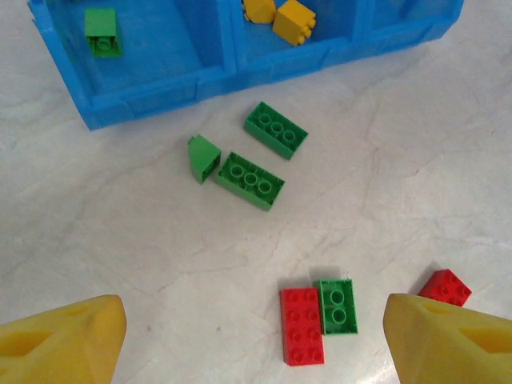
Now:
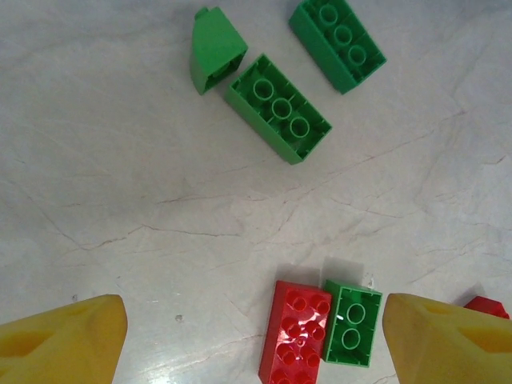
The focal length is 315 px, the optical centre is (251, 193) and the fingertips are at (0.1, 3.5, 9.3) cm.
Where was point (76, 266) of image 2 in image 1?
[147, 307]
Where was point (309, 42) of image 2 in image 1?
[258, 137]
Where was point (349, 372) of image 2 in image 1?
[344, 340]
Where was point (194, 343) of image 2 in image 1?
[233, 346]
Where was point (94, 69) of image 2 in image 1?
[137, 186]
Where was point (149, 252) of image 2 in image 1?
[190, 288]
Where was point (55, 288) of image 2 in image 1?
[136, 323]
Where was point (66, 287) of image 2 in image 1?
[143, 322]
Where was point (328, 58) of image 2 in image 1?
[272, 142]
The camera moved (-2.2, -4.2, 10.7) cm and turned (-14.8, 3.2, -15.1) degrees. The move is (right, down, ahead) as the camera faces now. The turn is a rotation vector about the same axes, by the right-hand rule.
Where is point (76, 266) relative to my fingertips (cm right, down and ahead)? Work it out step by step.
Match in image 1: (147, 307)
Lens distortion: small
Without the rotation = (147, 307) rotated by (14.8, -3.2, 15.1) degrees = (117, 192)
Disparity in y = 192 - 266 = -74 px
Pixels from centre = 192 - 193 = -1 px
Depth = (focal length * move down - pixels from centre * move ahead) / disparity = (315 * (-4.2) - (-1) * 10.7) / (-74) = (-1323 - (-10.7)) / (-74) = -1312.3 / (-74) = 17.7 cm
Right of the camera = (x - centre x) * depth / focal length = (76 - 251) * 17.7 / 315 = -9.8 cm
Down from the camera = (y - centre y) * depth / focal length = (266 - 193) * 17.7 / 315 = 4.1 cm
Offset = (right, down, depth) - fingertips = (-9.8, 4.1, 17.7) - (0.1, 3.5, 9.3) = (-9.9, 0.6, 8.4) cm
Between the fingers? no
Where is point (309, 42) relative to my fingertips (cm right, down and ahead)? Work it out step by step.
Match in image 1: (258, 137)
Lens distortion: small
Without the rotation = (258, 137) rotated by (14.8, -3.2, 15.1) degrees = (267, 50)
Disparity in x = 267 - 309 = -42 px
Pixels from centre = 267 - 251 = 16 px
Depth = (focal length * move right - pixels from centre * move ahead) / disparity = (315 * (-2.2) - 16 * 10.7) / (-42) = (-693 - 171.2) / (-42) = -864.2 / (-42) = 20.6 cm
Right of the camera = (x - centre x) * depth / focal length = (309 - 251) * 20.6 / 315 = 3.8 cm
Down from the camera = (y - centre y) * depth / focal length = (42 - 193) * 20.6 / 315 = -9.9 cm
Offset = (right, down, depth) - fingertips = (3.8, -9.9, 20.6) - (0.1, 3.5, 9.3) = (3.7, -13.4, 11.3) cm
Between the fingers? no
